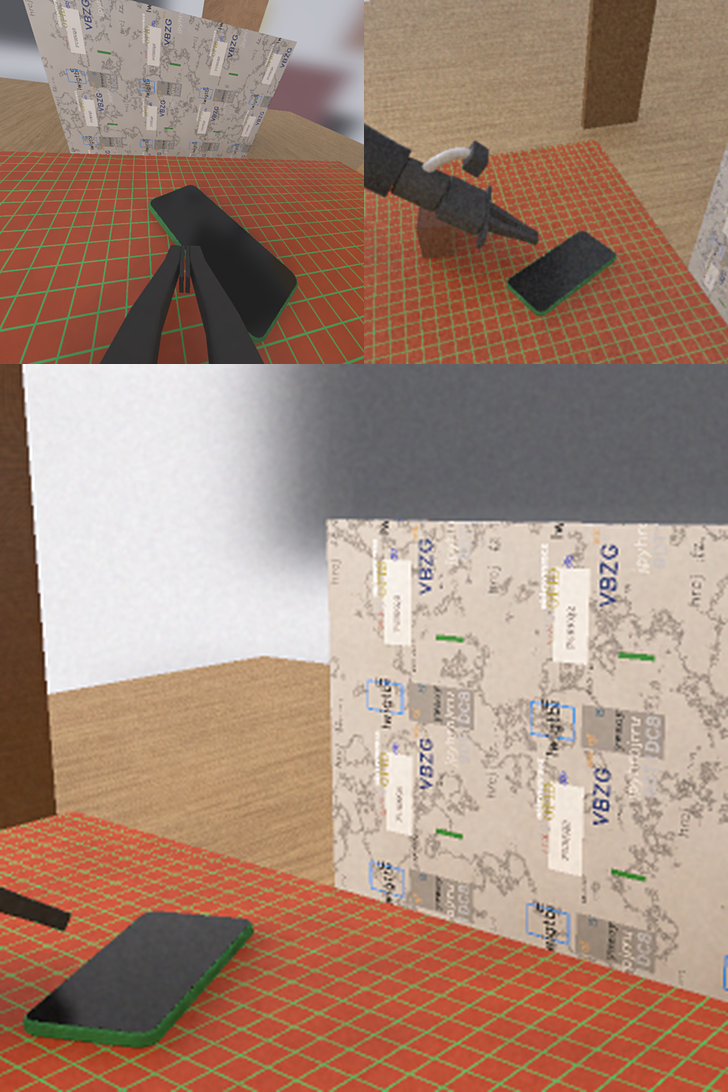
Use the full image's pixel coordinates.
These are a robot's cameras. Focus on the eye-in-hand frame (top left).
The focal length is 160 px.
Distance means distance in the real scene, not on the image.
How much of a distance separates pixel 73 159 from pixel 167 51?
1.393ft

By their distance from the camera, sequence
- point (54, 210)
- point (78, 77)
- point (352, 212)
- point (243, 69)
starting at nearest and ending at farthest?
point (54, 210)
point (352, 212)
point (78, 77)
point (243, 69)

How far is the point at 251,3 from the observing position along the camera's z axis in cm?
89.3

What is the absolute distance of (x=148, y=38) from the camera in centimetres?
44.3

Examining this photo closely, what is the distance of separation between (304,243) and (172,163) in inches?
8.18

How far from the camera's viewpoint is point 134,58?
0.464 meters

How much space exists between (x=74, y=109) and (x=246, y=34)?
0.566 meters

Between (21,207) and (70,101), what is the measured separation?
461mm

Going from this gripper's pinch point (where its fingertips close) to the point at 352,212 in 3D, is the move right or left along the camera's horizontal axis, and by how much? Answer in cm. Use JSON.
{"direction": "right", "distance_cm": 25.4}

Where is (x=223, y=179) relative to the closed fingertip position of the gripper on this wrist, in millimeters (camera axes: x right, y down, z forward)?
(64, -56, 140)

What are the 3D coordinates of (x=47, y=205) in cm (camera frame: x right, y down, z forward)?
(-14.5, 2.6, 17.6)

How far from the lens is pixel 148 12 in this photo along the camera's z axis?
412 mm

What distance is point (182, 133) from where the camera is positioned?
63.5cm

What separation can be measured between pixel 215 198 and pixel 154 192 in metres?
0.083

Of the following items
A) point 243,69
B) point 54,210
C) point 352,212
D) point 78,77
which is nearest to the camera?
point 54,210

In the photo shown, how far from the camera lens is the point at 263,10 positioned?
3.026 ft

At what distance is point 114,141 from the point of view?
0.603m

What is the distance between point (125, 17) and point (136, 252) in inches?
21.76

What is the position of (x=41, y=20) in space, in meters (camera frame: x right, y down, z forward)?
(-0.332, -0.382, 0.386)

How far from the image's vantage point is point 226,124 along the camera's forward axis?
0.647m

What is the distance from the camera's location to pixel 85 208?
0.181m

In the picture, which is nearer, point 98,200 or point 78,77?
point 98,200

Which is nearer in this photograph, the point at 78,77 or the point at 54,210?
the point at 54,210

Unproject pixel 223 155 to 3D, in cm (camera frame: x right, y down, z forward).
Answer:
(19.1, -12.0, 74.2)

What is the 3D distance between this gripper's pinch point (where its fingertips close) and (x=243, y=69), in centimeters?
62.2

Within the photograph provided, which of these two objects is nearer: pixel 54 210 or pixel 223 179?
pixel 54 210
